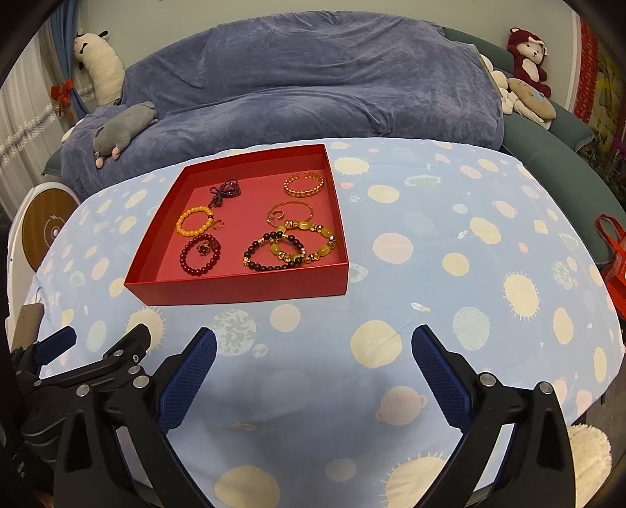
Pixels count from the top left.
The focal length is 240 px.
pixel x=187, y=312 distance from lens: 0.235m.
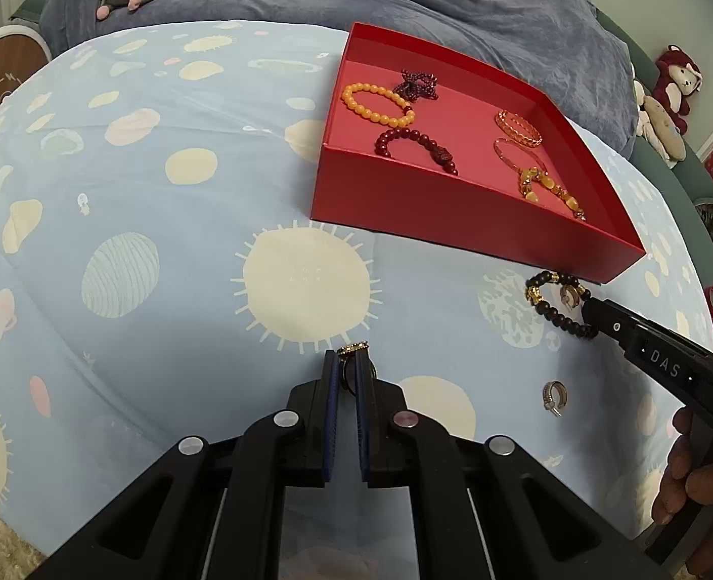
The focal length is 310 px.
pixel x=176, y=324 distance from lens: 0.117m.
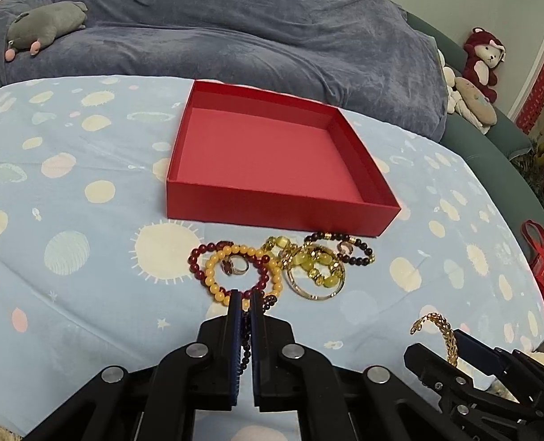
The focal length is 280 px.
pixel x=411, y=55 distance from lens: 1.132m.
